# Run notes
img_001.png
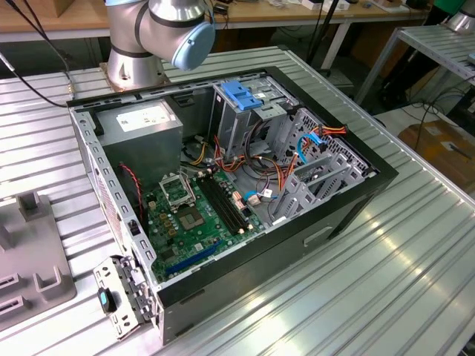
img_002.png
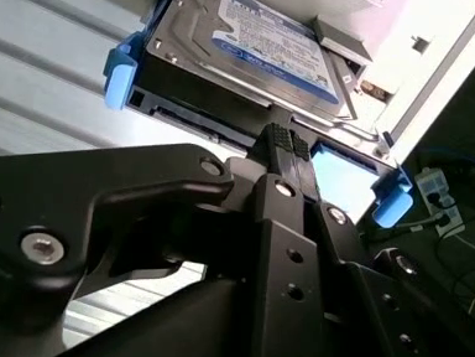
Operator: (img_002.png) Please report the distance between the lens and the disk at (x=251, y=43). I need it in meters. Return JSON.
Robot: {"answer_m": 0.213}
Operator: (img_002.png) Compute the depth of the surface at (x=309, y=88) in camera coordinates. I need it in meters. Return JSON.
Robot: {"answer_m": 0.203}
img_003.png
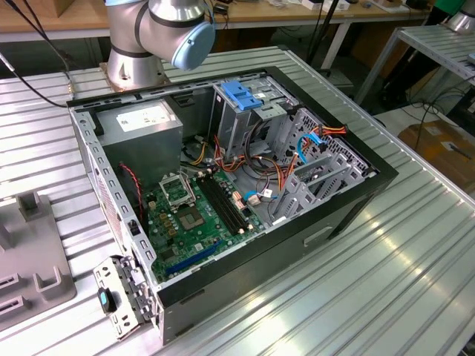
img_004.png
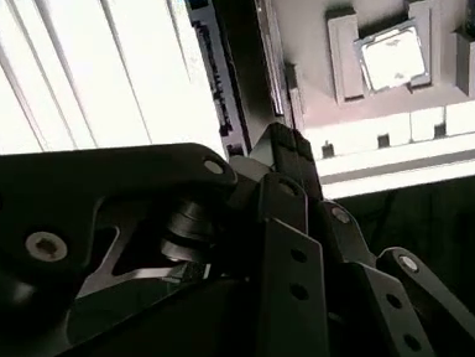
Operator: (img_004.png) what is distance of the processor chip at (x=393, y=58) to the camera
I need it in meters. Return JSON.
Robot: {"answer_m": 0.297}
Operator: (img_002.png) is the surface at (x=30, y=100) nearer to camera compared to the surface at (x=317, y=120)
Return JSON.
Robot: {"answer": false}
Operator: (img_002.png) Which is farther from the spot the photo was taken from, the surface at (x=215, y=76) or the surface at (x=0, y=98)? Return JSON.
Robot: {"answer": "surface at (x=0, y=98)"}
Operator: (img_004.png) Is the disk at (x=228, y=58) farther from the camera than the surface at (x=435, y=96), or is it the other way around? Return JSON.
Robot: {"answer": "surface at (x=435, y=96)"}
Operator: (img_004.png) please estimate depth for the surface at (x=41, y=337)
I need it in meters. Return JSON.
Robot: {"answer_m": 0.072}
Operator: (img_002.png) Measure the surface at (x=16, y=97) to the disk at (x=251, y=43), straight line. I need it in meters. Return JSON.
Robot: {"answer_m": 0.200}
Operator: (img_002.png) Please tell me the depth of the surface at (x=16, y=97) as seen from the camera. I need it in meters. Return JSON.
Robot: {"answer_m": 0.338}
